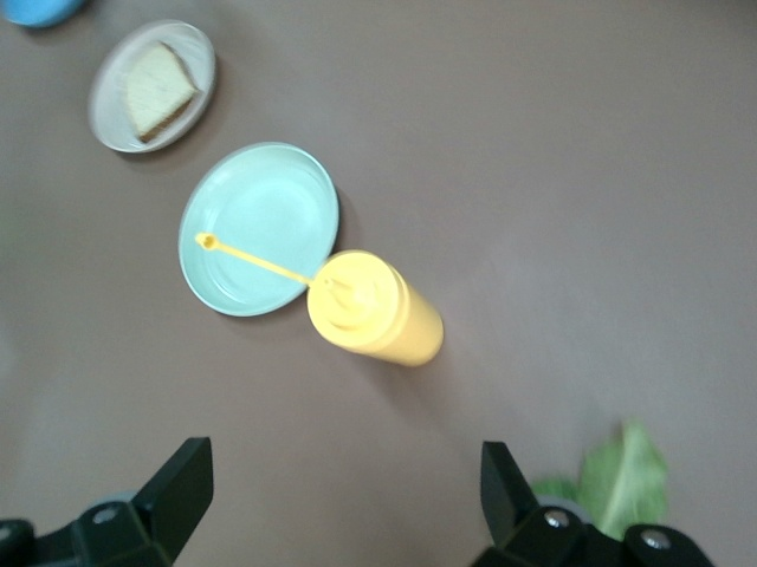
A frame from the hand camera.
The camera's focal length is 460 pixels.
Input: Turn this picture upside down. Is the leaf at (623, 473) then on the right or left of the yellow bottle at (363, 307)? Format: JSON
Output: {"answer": "left"}
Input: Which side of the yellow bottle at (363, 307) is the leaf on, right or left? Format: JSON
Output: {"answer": "right"}
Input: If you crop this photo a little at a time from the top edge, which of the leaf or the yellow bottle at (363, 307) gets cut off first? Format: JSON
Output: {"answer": "the yellow bottle"}
